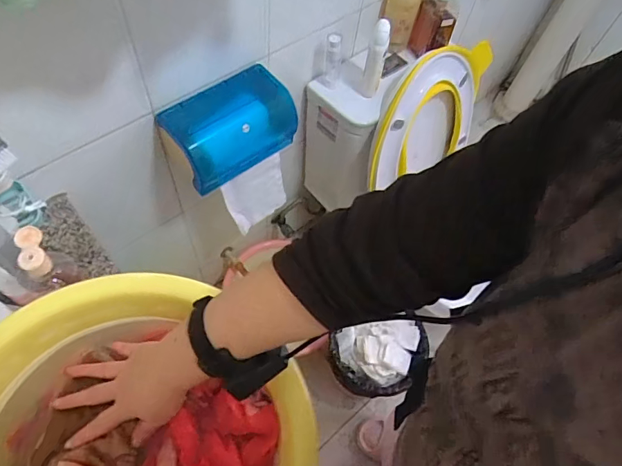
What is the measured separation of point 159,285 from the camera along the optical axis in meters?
0.54

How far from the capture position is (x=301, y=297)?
14.34 inches

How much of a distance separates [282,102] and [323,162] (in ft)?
1.10

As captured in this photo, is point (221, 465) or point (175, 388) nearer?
point (175, 388)

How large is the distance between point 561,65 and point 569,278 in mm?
1969

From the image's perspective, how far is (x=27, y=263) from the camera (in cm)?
52.1

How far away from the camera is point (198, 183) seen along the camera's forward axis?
2.689ft

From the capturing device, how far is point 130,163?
2.825 ft

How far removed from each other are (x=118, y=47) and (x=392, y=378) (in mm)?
989

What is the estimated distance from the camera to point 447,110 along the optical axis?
1084 millimetres

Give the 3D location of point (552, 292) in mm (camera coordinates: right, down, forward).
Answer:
(123, 30, 233)

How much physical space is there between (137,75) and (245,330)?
50.9cm

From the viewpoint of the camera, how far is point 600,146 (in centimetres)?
22.5

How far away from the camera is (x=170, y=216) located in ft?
3.40

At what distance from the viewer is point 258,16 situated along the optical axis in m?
1.04

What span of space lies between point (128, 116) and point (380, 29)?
0.49 meters

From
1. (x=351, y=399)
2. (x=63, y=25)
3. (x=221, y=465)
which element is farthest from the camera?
(x=351, y=399)

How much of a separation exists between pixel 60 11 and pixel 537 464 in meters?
0.69

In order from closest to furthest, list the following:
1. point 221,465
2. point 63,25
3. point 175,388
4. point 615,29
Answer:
point 175,388, point 221,465, point 63,25, point 615,29

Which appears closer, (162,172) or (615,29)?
(162,172)

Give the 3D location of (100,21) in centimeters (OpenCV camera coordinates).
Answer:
(-28.6, -28.8, 60.6)

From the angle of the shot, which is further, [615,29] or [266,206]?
[615,29]

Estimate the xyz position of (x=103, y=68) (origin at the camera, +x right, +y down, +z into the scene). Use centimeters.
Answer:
(-31.1, -24.7, 66.7)
